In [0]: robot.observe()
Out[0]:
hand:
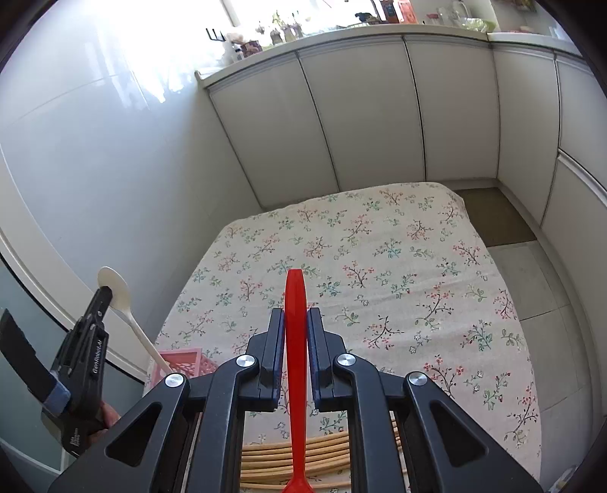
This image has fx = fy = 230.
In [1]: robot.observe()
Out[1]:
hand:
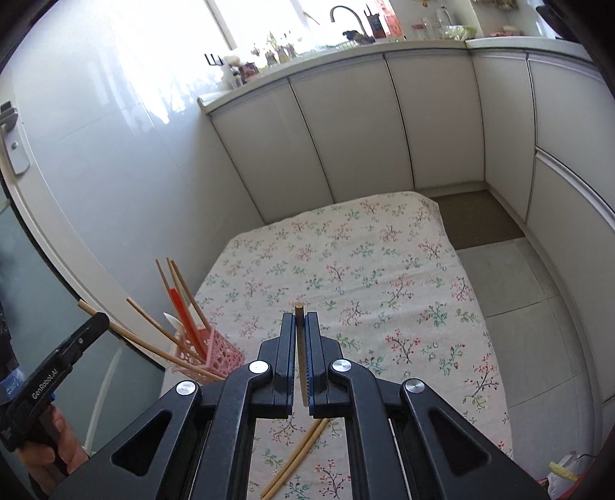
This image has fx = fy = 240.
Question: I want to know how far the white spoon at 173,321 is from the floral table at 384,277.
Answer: approximately 377 mm

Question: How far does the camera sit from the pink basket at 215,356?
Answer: approximately 319 mm

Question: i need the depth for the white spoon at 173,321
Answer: approximately 326 mm

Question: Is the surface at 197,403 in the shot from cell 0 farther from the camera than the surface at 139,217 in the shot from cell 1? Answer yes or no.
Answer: no

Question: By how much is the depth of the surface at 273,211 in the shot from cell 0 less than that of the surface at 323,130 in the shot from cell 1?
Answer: 298 mm

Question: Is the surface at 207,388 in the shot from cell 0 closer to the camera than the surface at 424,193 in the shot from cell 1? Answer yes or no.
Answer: yes

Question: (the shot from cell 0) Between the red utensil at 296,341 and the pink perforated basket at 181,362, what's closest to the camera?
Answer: the red utensil

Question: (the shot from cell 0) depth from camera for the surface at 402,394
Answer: approximately 64 mm

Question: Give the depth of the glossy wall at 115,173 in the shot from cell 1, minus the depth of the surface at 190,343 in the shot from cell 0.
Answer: 102 mm

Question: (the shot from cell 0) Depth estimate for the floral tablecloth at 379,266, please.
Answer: approximately 370 mm

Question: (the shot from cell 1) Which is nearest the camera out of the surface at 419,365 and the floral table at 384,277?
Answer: the surface at 419,365

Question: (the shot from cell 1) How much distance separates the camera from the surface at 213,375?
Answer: approximately 292 mm

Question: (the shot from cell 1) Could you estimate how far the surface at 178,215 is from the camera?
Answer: approximately 708 mm

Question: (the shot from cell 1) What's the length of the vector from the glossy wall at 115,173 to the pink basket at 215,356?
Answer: approximately 564 mm

